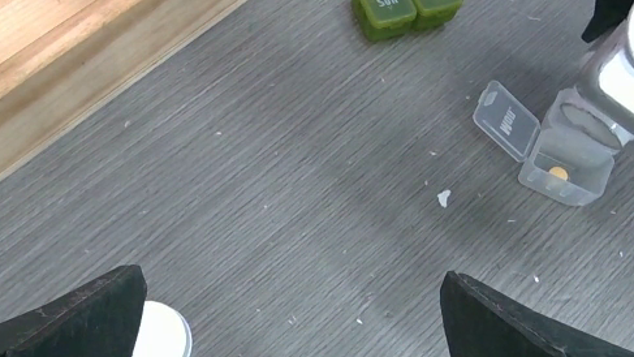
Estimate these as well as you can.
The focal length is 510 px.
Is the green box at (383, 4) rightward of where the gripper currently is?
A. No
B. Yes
B
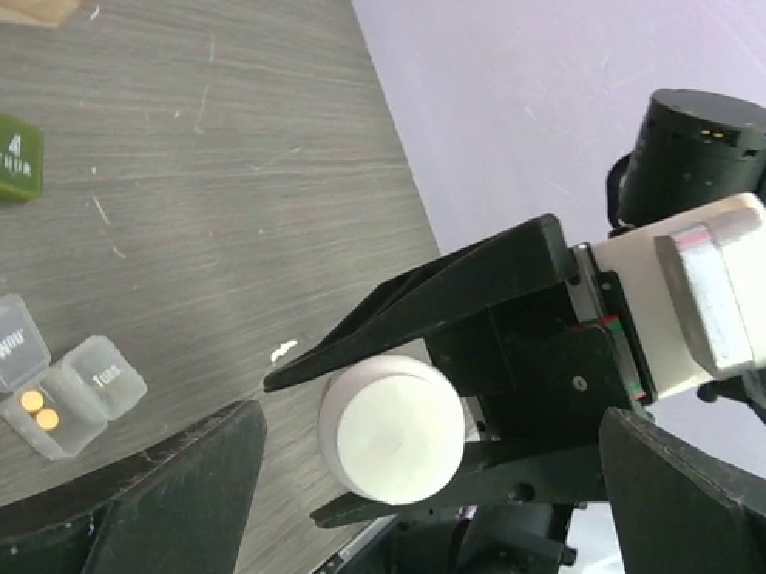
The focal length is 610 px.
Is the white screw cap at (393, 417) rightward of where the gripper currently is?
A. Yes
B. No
B
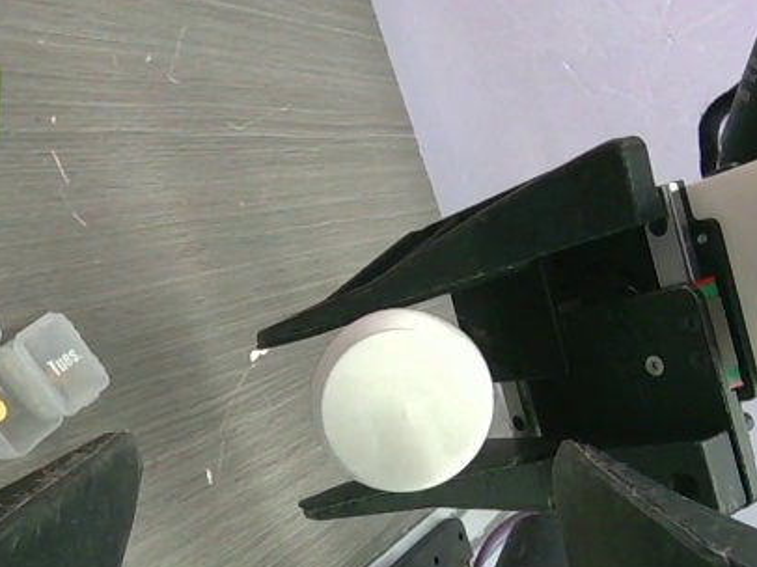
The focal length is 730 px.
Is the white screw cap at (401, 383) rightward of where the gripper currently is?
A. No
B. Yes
B
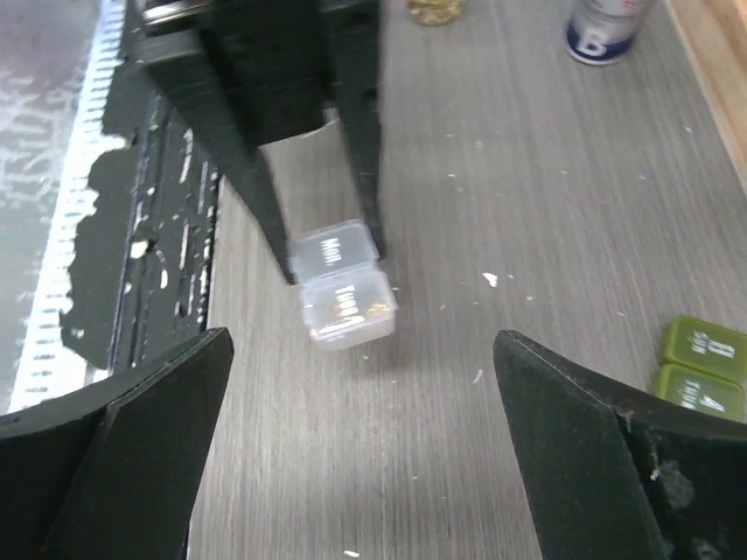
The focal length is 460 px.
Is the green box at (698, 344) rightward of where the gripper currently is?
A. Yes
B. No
A
